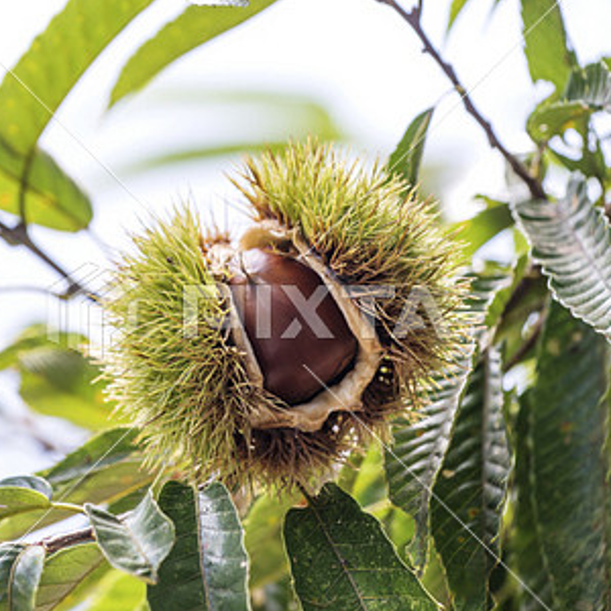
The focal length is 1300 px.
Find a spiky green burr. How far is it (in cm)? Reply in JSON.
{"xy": [223, 351], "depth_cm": 23.4}
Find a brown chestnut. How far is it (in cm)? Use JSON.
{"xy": [290, 324], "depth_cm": 23.7}
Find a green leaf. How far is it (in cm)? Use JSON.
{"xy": [575, 467], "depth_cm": 25.8}
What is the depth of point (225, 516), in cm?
22.0
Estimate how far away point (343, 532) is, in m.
0.233
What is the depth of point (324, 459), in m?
0.244
